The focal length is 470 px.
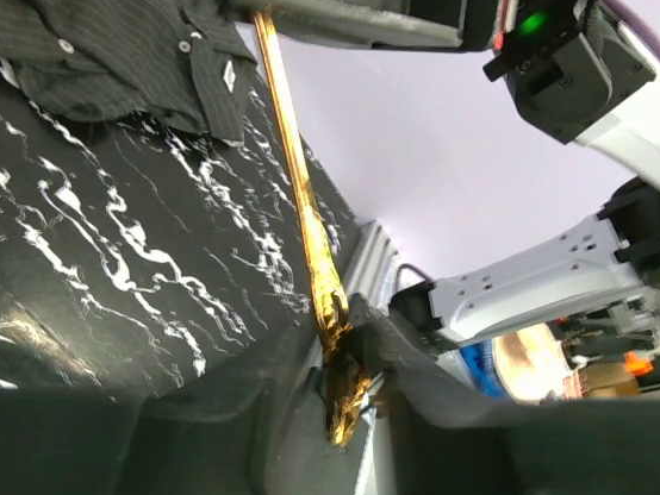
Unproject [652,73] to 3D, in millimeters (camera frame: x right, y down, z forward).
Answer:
(171, -93, 241)

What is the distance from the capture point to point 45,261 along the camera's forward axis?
0.34 meters

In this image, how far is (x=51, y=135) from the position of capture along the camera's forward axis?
38.5 cm

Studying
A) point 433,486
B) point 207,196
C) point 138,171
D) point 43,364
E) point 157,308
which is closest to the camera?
point 433,486

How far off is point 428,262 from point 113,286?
2.074 ft

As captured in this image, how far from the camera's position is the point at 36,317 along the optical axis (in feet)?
1.05

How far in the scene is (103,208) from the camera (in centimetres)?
39.7

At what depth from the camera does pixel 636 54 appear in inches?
9.52

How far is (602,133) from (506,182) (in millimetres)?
508

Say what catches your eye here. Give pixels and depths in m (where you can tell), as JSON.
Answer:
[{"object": "spoon", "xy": [304, 194]}, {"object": "black cloth", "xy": [113, 51], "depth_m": 0.428}]

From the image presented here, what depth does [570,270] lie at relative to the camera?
433 millimetres

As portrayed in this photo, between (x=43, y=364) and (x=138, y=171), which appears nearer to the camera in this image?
(x=43, y=364)

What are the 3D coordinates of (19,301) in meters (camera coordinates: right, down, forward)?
(-0.209, 0.037, 0.314)

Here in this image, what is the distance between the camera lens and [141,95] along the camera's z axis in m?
0.44

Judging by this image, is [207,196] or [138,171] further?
[207,196]

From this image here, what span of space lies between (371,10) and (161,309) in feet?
1.15

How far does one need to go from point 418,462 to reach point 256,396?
3.9cm

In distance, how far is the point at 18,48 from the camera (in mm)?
365
